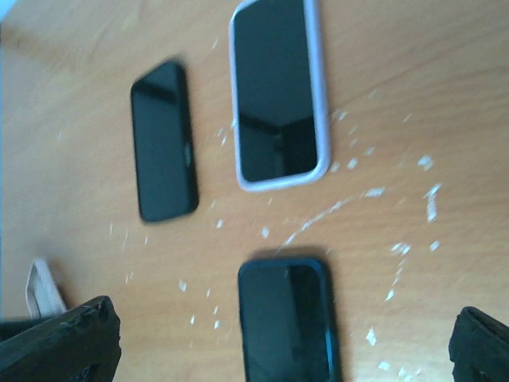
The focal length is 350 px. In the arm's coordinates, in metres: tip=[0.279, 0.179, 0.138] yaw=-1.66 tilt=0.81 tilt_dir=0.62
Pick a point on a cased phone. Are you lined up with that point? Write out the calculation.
Cased phone: pixel (278, 94)
Going straight down, the gripper lands at: (414, 270)
Gap right in the image ≈ -0.084 m
Gap up in the image ≈ 0.121 m
Image right, in the arm's axes = (cos(yaw), sin(yaw)) = (cos(-1.66), sin(-1.66)) = (-0.089, -0.996)
Image up, in the arm's axes = (-sin(yaw), cos(yaw)) = (0.996, -0.089)
Move = gap right · image right + gap up · image up = -0.084 · (-0.089, -0.996) + 0.121 · (0.996, -0.089) = (0.128, 0.073) m
New position = tip + move = (0.279, 0.179) + (0.128, 0.073) = (0.407, 0.252) m
Length of the move = √(0.128² + 0.073²) = 0.147 m
Lined up (within 0.02 m)? 0.147 ≥ 0.02, so no
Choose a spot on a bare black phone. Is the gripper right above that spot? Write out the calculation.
Bare black phone: pixel (286, 332)
Going straight down, the gripper lands at: (414, 270)
Gap right in the image ≈ -0.083 m
Gap up in the image ≈ -0.046 m
Image right, in the arm's axes = (cos(yaw), sin(yaw)) = (cos(-1.66), sin(-1.66)) = (-0.089, -0.996)
Image up, in the arm's axes = (-sin(yaw), cos(yaw)) = (0.996, -0.089)
Move = gap right · image right + gap up · image up = -0.083 · (-0.089, -0.996) + (-0.046) · (0.996, -0.089) = (-0.038, 0.087) m
New position = tip + move = (0.279, 0.179) + (-0.038, 0.087) = (0.241, 0.266) m
Length of the move = √((-0.038)² + 0.087²) = 0.095 m
Lined up (within 0.02 m)? 0.095 ≥ 0.02, so no
